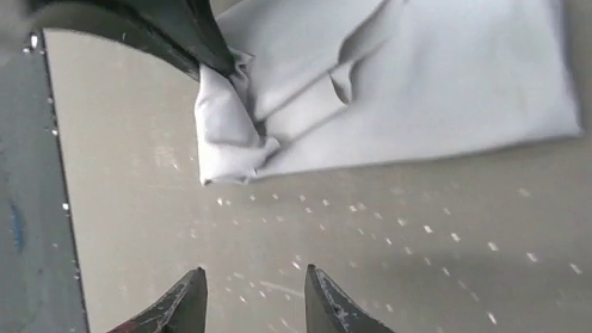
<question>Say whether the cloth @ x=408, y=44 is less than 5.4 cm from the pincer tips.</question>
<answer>No</answer>
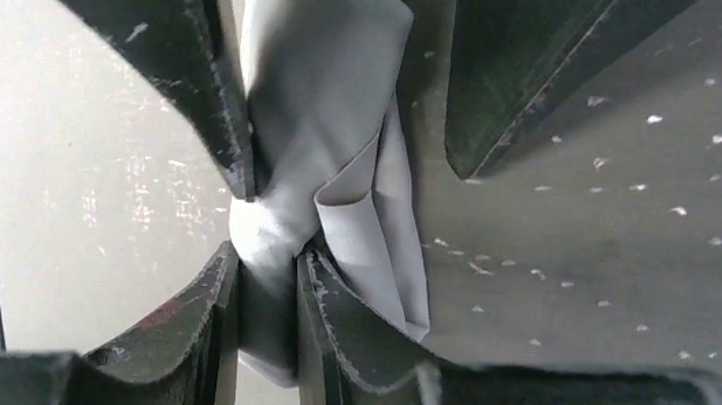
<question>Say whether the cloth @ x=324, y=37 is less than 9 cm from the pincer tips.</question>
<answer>Yes</answer>
